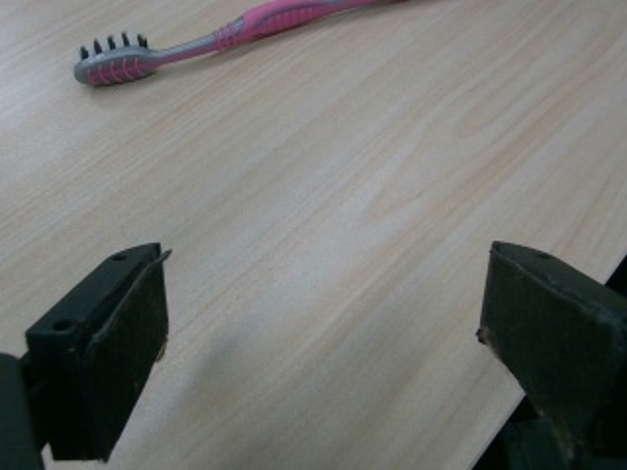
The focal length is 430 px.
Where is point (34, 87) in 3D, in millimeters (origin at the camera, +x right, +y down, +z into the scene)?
(-114, -60, 166)

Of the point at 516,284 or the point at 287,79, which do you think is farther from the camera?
the point at 287,79

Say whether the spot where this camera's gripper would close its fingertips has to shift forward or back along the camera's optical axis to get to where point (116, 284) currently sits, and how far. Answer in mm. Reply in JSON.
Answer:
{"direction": "back", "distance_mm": 40}

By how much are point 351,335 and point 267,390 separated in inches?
1.13

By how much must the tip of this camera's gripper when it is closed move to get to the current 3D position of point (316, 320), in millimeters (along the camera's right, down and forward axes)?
(-3, 18, 14)

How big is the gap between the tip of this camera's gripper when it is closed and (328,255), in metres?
0.023

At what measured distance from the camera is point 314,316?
0.419 feet

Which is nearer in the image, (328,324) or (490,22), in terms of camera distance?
(328,324)

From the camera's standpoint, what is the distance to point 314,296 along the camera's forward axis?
0.428 ft

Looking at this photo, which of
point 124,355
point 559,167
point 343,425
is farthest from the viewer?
point 559,167

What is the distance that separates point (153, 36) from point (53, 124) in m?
0.058

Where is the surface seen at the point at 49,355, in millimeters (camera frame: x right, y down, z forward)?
(-39, 18, 60)

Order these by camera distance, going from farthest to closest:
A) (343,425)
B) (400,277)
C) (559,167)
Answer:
(559,167) → (400,277) → (343,425)

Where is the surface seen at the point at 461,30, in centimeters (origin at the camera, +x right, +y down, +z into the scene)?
(6.4, -8.9, 18.8)

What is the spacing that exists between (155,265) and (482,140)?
0.418ft

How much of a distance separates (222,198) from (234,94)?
48 millimetres

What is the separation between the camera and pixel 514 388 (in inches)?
4.75

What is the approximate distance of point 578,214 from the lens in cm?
14.7

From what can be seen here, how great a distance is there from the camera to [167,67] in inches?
6.81

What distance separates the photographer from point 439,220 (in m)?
0.144

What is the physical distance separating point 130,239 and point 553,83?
0.173m

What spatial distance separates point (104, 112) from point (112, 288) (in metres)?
0.115

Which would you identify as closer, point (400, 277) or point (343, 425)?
point (343, 425)

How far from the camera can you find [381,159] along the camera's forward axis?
0.155m

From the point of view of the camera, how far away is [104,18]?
186mm

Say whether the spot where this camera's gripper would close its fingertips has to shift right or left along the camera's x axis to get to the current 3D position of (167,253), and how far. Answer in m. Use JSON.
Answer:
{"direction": "left", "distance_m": 0.050}

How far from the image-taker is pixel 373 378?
120mm
